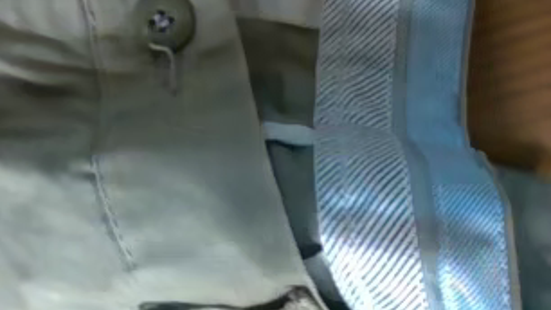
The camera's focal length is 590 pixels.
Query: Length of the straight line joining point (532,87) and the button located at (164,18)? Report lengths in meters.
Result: In the real scene, point (532,87) and the button located at (164,18) are separated by 0.112 meters, point to point.
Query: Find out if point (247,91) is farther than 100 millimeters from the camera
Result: yep
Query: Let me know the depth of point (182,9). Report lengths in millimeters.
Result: The distance from the camera to point (182,9) is 173 millimeters.
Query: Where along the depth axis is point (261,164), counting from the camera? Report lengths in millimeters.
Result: From the lens, point (261,164) is about 171 millimeters away.
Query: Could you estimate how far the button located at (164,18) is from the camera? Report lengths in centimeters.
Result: The button located at (164,18) is at a depth of 17.4 centimeters.
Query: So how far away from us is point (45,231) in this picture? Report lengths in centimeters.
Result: Seen from the camera, point (45,231) lies at a depth of 18.5 centimeters.
